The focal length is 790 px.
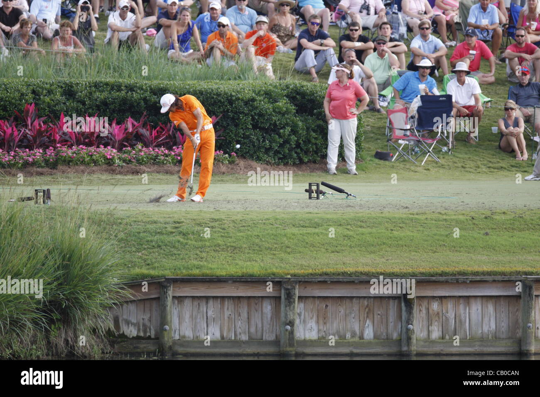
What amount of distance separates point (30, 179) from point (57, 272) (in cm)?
675

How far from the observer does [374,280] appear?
34.8 feet

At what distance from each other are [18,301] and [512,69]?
20287 mm

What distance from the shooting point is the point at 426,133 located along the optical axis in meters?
21.1

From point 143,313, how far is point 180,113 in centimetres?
422

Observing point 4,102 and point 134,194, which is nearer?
point 134,194

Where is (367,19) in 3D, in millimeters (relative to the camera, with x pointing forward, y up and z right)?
(26219, 5952, 3242)

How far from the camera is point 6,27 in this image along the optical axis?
22.9 meters

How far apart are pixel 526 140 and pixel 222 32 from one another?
29.9ft

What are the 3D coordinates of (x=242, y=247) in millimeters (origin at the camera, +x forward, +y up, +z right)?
(11836, -733, -409)

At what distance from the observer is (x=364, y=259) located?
1160 cm

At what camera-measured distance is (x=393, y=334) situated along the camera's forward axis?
10836 millimetres

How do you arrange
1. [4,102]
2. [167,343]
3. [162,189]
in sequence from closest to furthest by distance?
1. [167,343]
2. [162,189]
3. [4,102]

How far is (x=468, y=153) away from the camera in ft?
70.1

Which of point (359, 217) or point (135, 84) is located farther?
point (135, 84)

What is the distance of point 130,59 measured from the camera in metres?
21.6

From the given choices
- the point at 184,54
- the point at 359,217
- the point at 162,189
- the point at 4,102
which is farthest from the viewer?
the point at 184,54

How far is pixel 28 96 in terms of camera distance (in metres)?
19.0

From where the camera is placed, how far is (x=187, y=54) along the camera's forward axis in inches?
893

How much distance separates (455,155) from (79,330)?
44.1 feet

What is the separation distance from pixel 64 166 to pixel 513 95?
41.1 ft

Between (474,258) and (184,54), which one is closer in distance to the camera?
(474,258)

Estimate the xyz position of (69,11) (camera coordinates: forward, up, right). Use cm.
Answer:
(2859, 679, -726)
